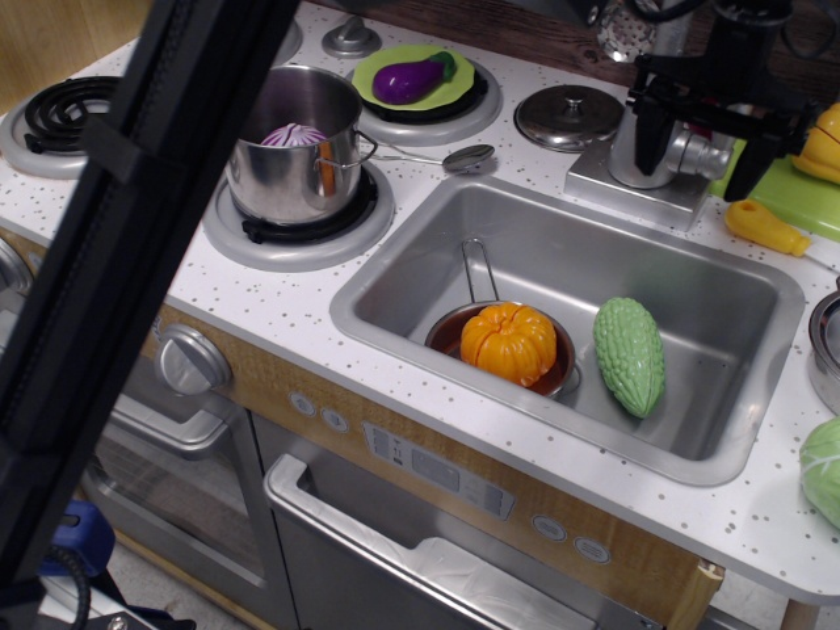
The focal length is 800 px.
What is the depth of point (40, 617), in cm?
26.3
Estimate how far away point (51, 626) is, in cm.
26.0
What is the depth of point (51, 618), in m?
0.26
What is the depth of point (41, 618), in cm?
26.2
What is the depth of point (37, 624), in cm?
26.1
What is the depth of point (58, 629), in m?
0.26
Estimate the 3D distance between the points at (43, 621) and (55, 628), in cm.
0.5
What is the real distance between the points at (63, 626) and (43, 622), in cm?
0.7
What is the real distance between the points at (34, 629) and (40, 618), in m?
0.004
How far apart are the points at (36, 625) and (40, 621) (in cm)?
0.2
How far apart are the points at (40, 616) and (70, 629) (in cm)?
1.2
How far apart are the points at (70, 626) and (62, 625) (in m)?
0.003
